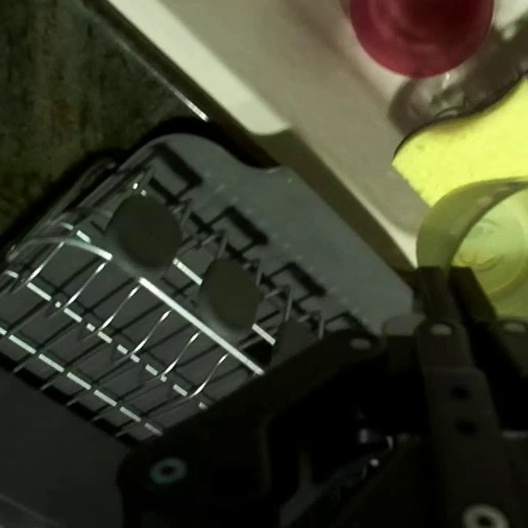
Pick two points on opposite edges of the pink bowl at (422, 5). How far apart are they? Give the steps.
Actual size ≈ 12.1 cm
Opposite edges: (351, 21), (490, 21)
Size in the image = 490 − 351 = 139 px
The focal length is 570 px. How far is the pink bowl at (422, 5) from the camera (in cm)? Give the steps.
Depth = focal length × actual size / size in the image = 570 × 12.1 / 139 = 49.6 cm
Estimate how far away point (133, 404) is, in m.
0.572
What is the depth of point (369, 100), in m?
0.531
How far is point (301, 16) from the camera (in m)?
0.500
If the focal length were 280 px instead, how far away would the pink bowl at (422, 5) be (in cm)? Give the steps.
Depth = focal length × actual size / size in the image = 280 × 12.1 / 139 = 24.4 cm
